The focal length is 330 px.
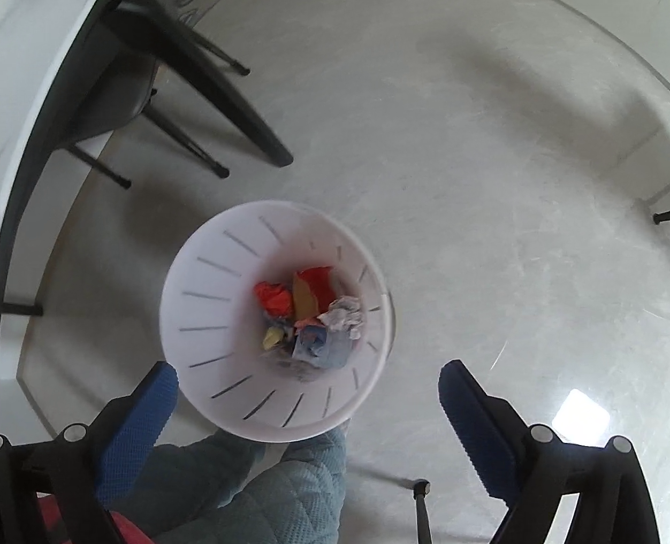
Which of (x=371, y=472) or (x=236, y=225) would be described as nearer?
(x=236, y=225)

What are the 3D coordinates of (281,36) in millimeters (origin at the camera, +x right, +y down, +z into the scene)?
(-179, -887, 1003)

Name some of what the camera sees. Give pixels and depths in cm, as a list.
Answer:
- bin [223, 350]: 42.8 cm
- floor [468, 162]: 84.2 cm

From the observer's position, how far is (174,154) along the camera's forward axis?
1.00 meters

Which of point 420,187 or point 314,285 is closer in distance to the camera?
point 314,285

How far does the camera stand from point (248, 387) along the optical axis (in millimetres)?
410

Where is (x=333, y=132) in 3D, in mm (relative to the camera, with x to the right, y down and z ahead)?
(1, -408, 915)

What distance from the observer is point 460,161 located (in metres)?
0.85

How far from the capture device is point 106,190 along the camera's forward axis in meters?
1.04

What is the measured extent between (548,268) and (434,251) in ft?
1.11

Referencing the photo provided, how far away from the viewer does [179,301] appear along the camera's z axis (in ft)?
1.19

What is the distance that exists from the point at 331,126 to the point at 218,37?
0.72 metres

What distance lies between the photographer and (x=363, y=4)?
0.97 metres

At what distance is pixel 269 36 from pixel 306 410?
126.2 cm

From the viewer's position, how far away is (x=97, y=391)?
0.94 meters

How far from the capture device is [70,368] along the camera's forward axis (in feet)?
3.18

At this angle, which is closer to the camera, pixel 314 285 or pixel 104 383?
pixel 314 285

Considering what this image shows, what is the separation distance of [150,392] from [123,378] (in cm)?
112.1
